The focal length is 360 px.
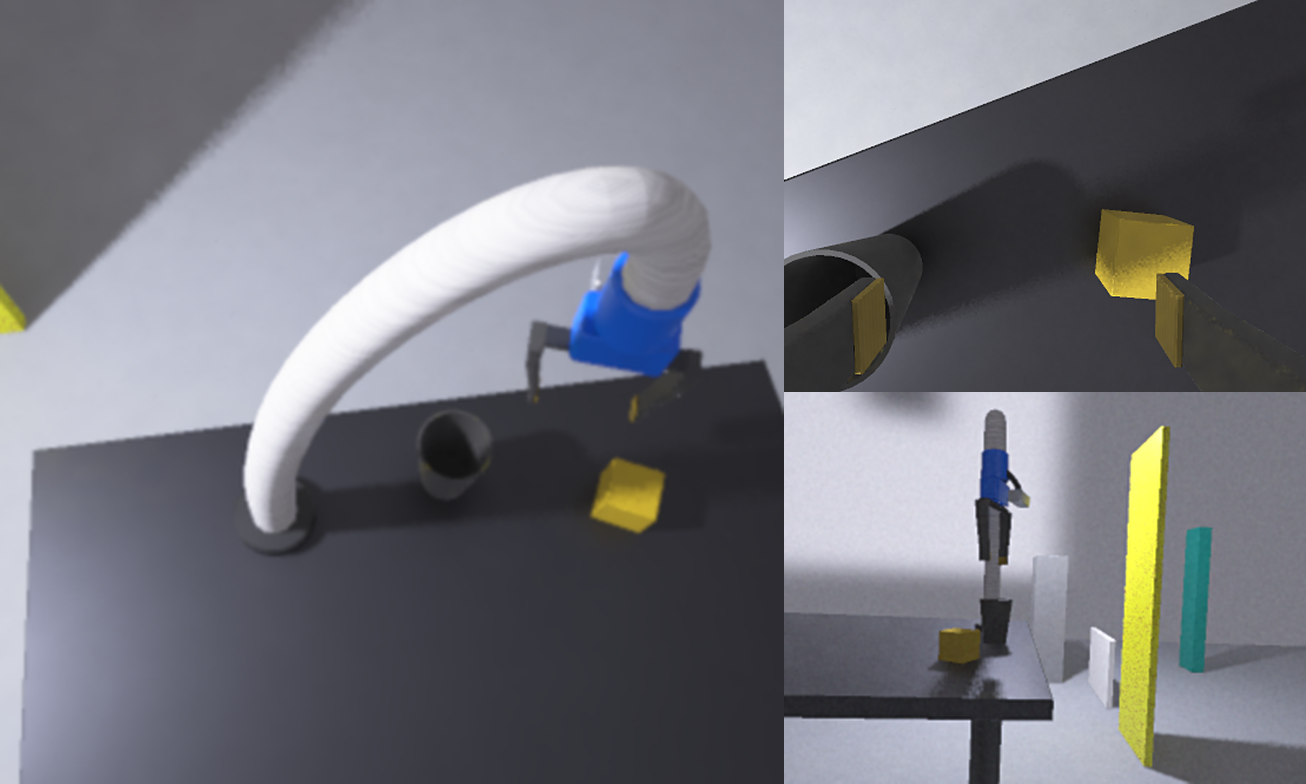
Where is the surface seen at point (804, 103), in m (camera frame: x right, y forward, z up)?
(-0.618, 0.918, 0.238)

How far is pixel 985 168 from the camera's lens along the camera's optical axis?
11.90 inches

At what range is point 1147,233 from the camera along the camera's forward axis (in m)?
0.26

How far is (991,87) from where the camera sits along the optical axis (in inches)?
37.42

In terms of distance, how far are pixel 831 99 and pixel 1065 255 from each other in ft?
2.90

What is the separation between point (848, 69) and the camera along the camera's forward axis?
918 millimetres

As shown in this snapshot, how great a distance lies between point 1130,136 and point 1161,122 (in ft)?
0.10

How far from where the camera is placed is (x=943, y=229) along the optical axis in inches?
11.98

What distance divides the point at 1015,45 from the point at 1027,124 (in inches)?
28.78

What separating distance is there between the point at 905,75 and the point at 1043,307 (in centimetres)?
82.2

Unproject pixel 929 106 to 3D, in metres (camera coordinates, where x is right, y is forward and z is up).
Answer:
(-0.304, 0.943, 0.238)

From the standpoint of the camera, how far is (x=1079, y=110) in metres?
0.30

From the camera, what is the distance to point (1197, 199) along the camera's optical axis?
319 mm

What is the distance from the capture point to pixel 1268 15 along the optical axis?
12.15 inches

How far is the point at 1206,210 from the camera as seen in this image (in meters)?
0.32

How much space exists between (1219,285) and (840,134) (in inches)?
37.17

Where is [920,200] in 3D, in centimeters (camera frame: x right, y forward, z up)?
(-10.3, 30.1, -0.3)
